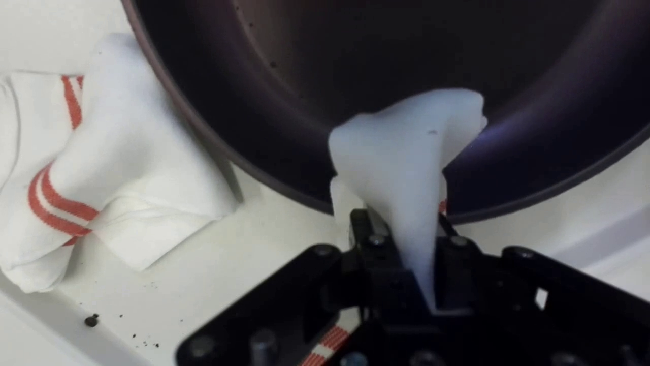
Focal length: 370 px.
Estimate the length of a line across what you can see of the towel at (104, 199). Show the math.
True size ≈ 15.4 cm
Opposite edges: (58, 75), (129, 266)
Size in pixels = sqrt((129 - 58)^2 + (266 - 75)^2) = 204 px
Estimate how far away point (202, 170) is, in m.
0.25
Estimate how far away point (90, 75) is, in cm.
23.1
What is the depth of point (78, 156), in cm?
23.3
